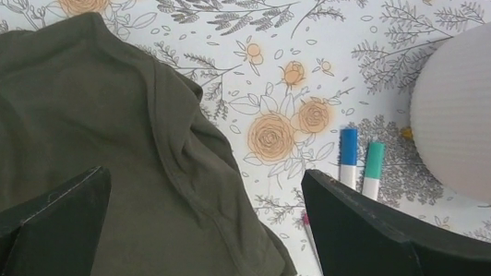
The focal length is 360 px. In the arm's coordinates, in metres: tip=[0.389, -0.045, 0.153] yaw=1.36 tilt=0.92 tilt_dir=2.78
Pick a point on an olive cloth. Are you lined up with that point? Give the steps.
Olive cloth: pixel (24, 110)
Where the gripper would land if it went straight down: (180, 163)
Gap right in the picture ≈ -0.099 m
Gap up in the picture ≈ 0.034 m
Picture right, in the arm's axes = (cos(yaw), sin(yaw)) = (cos(1.36), sin(1.36)) = (0.209, 0.978)
Picture up, in the arm's axes = (-sin(yaw), cos(yaw)) = (-0.978, 0.209)
Move = gap right × picture right + gap up × picture up = -0.099 × (0.209, 0.978) + 0.034 × (-0.978, 0.209) = (-0.054, -0.090) m
New position = tip + move = (0.389, -0.045) + (-0.054, -0.090) = (0.335, -0.135) m
Length of the move = √((-0.054)² + (-0.090)²) = 0.105 m
Lined up (within 0.02 m)? 0.105 ≥ 0.02, so no
